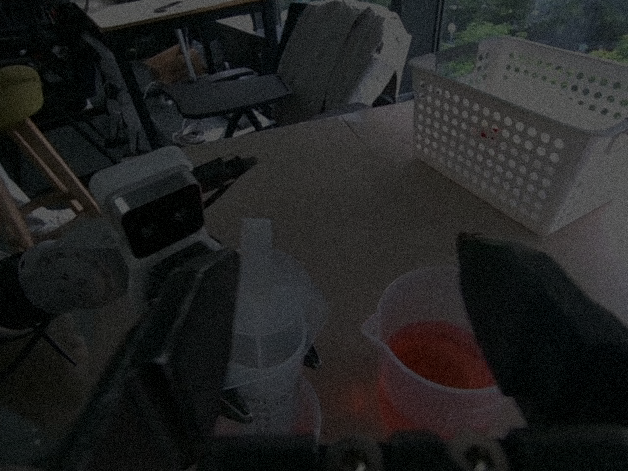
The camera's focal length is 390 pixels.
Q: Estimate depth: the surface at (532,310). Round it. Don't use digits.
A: seven centimetres
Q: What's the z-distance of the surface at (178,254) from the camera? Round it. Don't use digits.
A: twenty-two centimetres
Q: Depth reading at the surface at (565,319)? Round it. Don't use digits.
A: six centimetres
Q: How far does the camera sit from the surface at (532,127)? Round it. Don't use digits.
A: thirty-seven centimetres
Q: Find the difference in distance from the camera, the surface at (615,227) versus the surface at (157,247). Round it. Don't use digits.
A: twenty-three centimetres
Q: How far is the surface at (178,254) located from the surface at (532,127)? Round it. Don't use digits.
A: thirty-five centimetres
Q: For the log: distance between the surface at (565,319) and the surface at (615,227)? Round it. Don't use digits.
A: forty-eight centimetres
